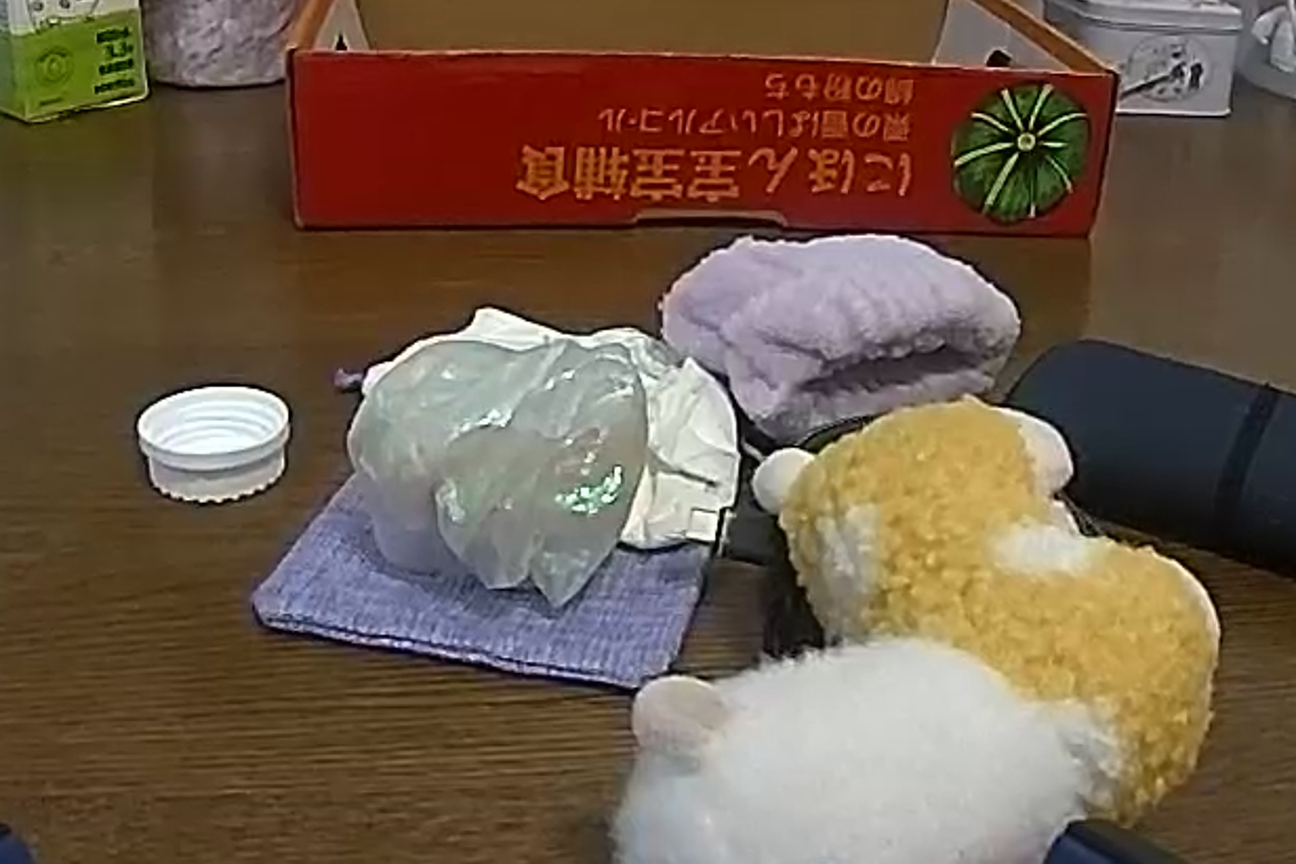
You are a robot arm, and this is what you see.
**Question:** Is less or more of the purple cloth at (857,322) found on the photo's left half than on its right half?
**Answer:** less

**Question:** Tapping the purple cloth at (857,322) on its left edge sends it which way, away from the centre or toward the centre of the image?
**Answer:** away from the centre

